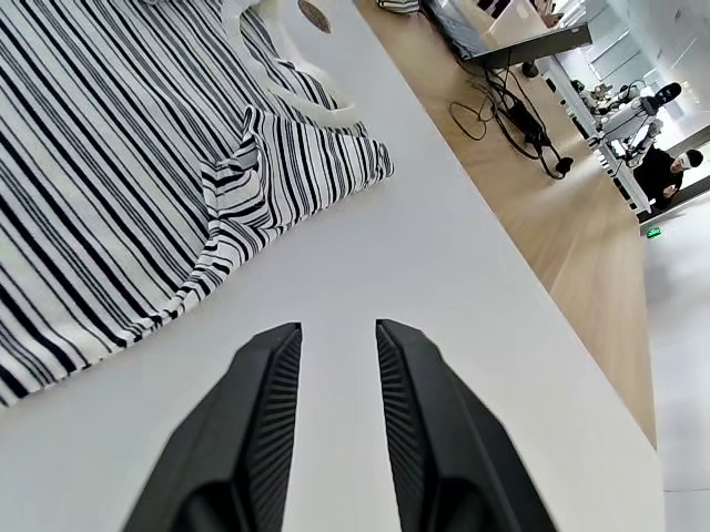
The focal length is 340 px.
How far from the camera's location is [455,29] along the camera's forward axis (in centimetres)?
66.5

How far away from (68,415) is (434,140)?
43.9 centimetres

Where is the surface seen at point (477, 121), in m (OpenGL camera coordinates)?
(0.217, 0.294, -0.587)

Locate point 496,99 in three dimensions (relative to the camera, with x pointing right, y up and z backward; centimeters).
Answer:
(29.5, 39.3, -69.3)

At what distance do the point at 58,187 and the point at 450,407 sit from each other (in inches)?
7.77

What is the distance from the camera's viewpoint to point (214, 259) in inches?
7.61

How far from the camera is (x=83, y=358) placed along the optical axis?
0.456ft

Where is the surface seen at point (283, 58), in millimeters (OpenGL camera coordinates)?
(-64, 214, -311)

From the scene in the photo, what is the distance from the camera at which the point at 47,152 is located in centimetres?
16.2

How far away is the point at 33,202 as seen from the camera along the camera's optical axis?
0.150m

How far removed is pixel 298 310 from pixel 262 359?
0.142 metres

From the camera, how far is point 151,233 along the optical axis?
17.9 cm

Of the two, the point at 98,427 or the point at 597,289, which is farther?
the point at 597,289

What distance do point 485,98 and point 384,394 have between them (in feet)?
2.429

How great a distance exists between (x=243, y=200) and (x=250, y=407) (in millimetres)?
180

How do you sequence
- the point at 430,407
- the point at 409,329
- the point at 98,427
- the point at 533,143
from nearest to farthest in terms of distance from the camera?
the point at 430,407 < the point at 409,329 < the point at 98,427 < the point at 533,143

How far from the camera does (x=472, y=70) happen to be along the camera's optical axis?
0.672 meters

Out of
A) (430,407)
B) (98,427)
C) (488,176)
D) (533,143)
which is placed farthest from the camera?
(533,143)

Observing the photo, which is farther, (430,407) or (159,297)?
(159,297)

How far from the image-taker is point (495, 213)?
0.471 metres

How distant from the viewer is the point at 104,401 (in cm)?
13.9

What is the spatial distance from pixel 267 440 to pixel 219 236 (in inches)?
6.36

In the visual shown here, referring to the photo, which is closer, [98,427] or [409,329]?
[409,329]
